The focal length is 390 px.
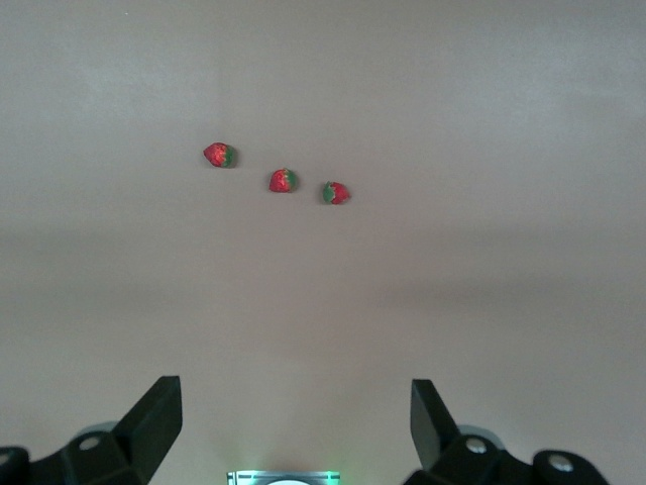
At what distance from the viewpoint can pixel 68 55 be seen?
496 millimetres

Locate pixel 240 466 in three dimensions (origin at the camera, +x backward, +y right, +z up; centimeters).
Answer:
(-66.8, -14.6, -38.3)

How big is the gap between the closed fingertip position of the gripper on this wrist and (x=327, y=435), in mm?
558

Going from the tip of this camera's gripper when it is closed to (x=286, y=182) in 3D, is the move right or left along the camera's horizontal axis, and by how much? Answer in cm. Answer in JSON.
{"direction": "left", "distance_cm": 4.2}

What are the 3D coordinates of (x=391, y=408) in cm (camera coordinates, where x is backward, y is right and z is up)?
(-64.3, 10.8, -27.2)

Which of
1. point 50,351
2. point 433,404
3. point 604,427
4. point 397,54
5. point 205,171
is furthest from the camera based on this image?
point 604,427

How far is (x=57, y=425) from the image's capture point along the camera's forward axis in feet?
2.099

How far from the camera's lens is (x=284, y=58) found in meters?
0.503

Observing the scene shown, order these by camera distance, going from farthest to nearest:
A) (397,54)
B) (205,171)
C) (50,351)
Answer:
(50,351) → (205,171) → (397,54)

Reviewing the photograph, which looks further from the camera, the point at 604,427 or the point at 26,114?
the point at 604,427

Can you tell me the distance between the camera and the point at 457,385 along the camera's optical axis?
2.080 feet

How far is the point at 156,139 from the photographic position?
0.526 metres

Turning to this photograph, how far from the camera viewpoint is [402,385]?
631mm

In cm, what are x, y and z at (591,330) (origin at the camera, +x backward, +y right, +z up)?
(-61.2, 42.2, -13.7)

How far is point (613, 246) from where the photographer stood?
0.576 m

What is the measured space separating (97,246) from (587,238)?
0.719 meters

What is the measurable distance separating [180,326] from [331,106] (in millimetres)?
394

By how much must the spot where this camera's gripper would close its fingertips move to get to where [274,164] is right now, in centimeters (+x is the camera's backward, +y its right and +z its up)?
(-37.5, -6.0, 17.0)

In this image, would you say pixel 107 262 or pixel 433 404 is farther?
pixel 107 262

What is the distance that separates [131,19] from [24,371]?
55.1 centimetres

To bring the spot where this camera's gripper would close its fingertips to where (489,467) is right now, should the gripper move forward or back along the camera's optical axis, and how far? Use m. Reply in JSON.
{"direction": "back", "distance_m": 0.068}

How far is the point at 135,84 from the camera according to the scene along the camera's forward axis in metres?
0.507

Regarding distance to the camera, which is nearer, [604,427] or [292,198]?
[292,198]

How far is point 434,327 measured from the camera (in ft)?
1.988

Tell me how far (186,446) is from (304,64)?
0.630 metres

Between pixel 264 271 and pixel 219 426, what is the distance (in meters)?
0.286

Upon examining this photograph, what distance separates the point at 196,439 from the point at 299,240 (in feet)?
1.270
